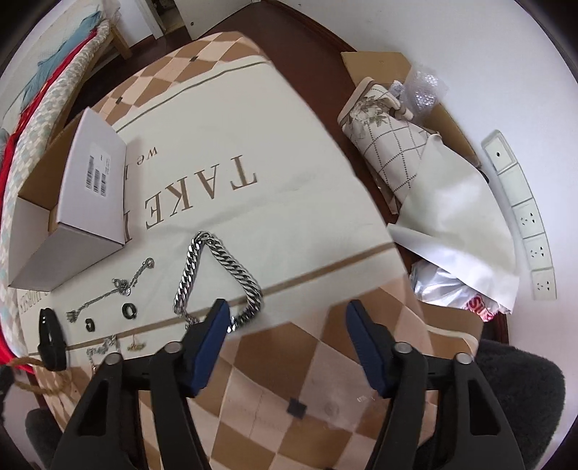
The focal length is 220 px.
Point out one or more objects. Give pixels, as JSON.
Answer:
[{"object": "heavy silver chain", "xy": [217, 271]}]

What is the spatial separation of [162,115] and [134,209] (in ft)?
0.350

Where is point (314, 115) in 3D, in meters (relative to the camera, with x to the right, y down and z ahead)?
(0.022, -0.110, 0.165)

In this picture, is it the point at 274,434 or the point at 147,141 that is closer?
the point at 274,434

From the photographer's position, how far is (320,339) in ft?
0.427

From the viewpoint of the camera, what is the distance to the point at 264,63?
18.1cm

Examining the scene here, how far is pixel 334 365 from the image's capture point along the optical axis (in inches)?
4.96

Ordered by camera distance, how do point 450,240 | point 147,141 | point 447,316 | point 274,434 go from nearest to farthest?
point 274,434 < point 147,141 < point 447,316 < point 450,240

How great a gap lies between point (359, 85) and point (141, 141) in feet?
1.709

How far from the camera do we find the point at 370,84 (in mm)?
415

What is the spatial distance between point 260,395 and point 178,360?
8.5cm

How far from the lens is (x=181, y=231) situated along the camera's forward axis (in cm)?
14.9

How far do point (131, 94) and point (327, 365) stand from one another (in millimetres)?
374

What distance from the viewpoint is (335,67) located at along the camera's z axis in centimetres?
72.6

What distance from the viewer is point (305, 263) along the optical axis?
0.139 metres

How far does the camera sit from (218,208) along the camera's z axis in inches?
5.90

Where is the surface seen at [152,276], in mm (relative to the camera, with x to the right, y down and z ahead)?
(-101, 23, 144)

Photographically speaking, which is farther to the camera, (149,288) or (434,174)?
(434,174)
